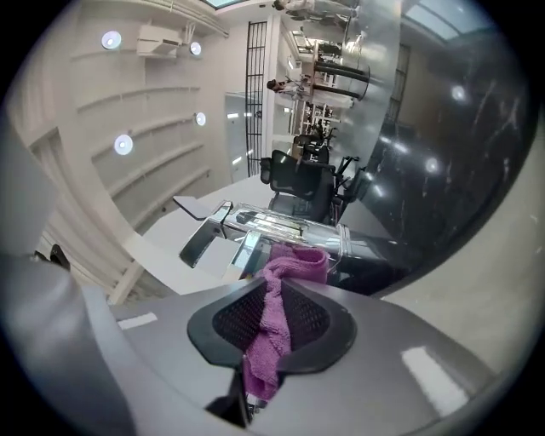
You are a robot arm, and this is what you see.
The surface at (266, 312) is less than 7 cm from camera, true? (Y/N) N
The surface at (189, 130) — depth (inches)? 155.2 in
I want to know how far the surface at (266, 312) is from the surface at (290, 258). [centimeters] 5.3 cm
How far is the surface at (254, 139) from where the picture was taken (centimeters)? 502.8 cm
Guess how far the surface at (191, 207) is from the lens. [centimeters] 110.4 cm
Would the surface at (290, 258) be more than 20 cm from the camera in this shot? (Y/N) N
